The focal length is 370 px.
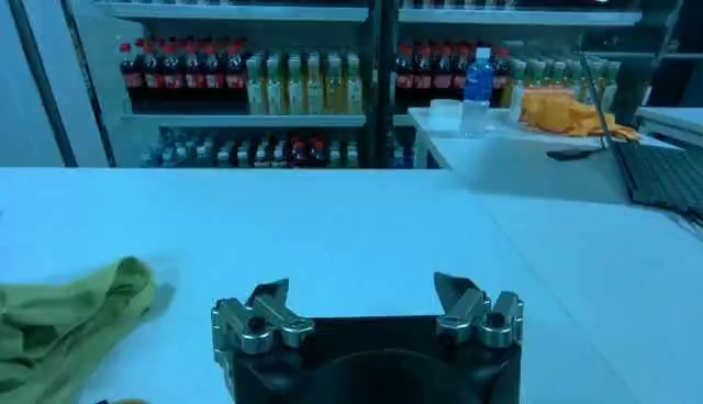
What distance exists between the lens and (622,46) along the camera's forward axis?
1.323 metres

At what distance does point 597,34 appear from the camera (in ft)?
4.351

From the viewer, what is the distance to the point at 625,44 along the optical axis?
1.322 metres
